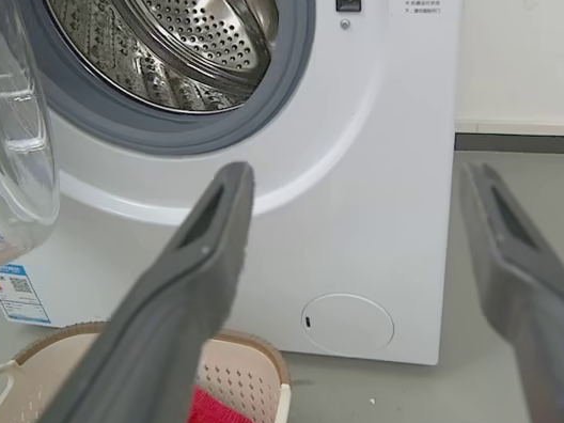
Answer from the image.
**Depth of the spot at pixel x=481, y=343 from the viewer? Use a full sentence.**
The distance from the camera to the spot at pixel x=481, y=343 is 72.8cm.

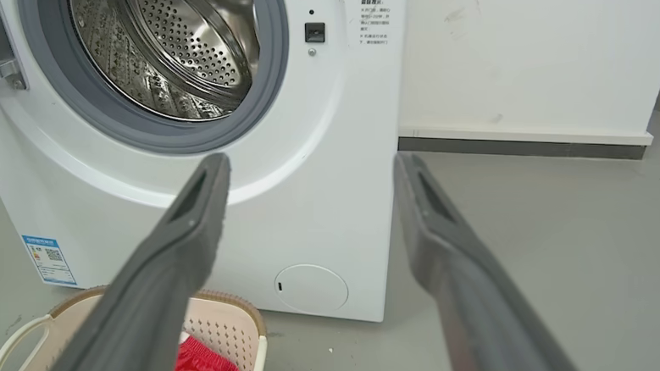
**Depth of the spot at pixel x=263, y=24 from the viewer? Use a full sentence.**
The distance from the camera to the spot at pixel x=263, y=24 is 45.1cm.

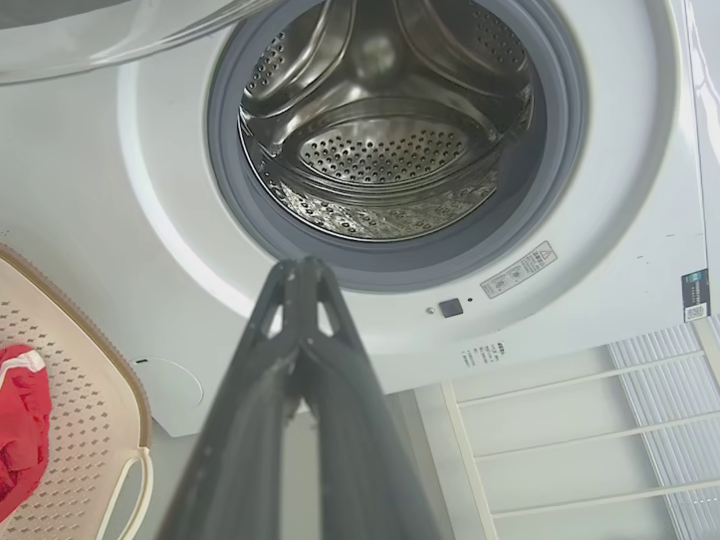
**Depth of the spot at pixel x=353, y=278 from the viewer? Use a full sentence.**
The distance from the camera to the spot at pixel x=353, y=278 is 55.3cm.

